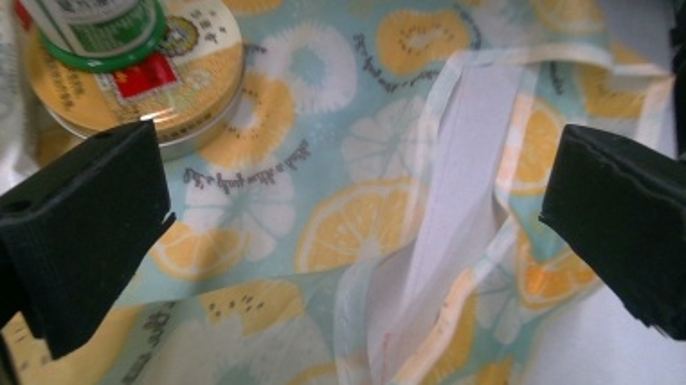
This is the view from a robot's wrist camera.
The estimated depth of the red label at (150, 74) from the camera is 13.1 centimetres.
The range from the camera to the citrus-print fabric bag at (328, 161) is 15.4 centimetres.
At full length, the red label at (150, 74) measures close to 1.8 centimetres.
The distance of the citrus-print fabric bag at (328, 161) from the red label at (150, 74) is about 7.0 centimetres.
